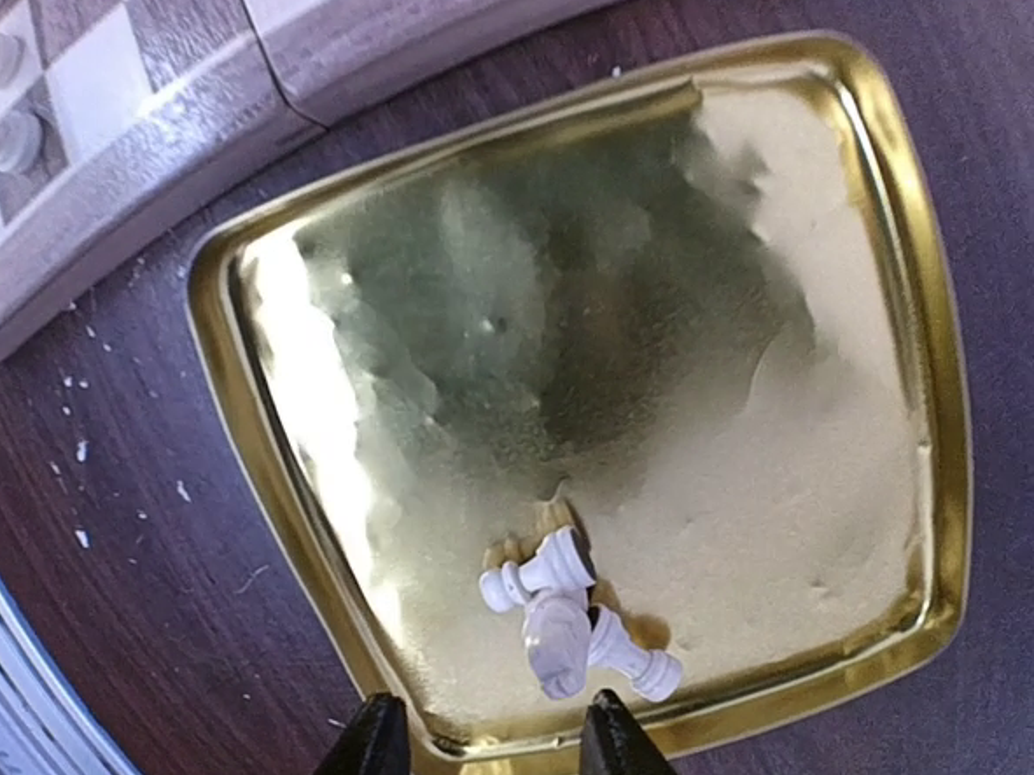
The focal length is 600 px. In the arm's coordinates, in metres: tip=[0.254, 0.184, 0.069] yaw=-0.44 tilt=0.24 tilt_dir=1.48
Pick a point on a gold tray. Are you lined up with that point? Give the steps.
Gold tray: pixel (651, 298)
Spot straight below the gripper: (508, 580)
Gap right in the image ≈ 0.034 m
Gap up in the image ≈ 0.068 m
Image right, in the arm's axes = (cos(yaw), sin(yaw)) = (cos(-0.44), sin(-0.44)) = (0.905, -0.426)
Image up, in the arm's axes = (-sin(yaw), cos(yaw)) = (0.426, 0.905)
Move = gap right × image right + gap up × image up = 0.034 × (0.905, -0.426) + 0.068 × (0.426, 0.905) = (0.060, 0.047) m
Goal = tip + move = (0.254, 0.184) + (0.060, 0.047) = (0.314, 0.231) m
Distance to move = √(0.060² + 0.047²) = 0.076 m
Lined up (within 0.02 m)? 0.076 ≥ 0.02, so no
